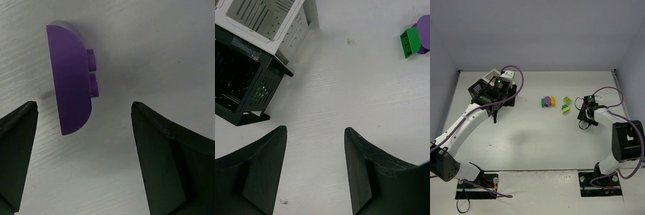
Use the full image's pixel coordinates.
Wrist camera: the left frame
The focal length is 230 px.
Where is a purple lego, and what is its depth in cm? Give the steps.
Position in the image: (71, 81)
Edge pixels: (68, 28), (82, 126)
Apparent size = √((82 − 68)² + (126 − 28)²) = 99 px
Physical size ≈ 5.6 cm
Depth = focal length × physical size / apparent size = 230 × 5.6 / 99 = 13.0 cm
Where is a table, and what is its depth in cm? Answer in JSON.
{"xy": [190, 23], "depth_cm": 14.6}
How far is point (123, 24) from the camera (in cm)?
14.5
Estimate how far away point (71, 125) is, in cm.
13.2
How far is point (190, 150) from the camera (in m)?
0.069
